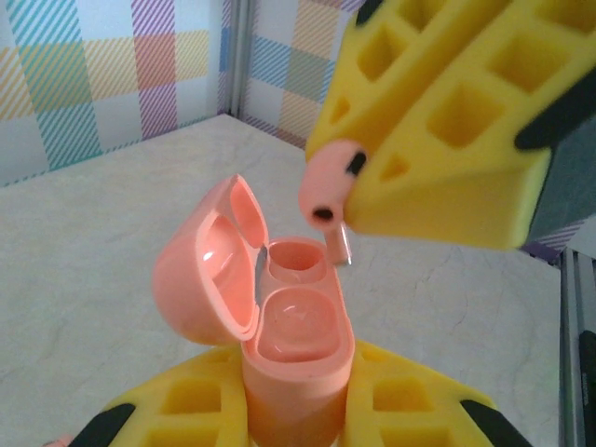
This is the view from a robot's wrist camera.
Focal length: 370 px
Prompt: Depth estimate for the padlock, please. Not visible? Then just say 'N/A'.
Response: N/A

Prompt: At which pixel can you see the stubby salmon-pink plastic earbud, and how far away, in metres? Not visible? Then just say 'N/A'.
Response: 325,184, 0.076 m

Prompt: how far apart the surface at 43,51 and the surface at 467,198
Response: ~0.600 m

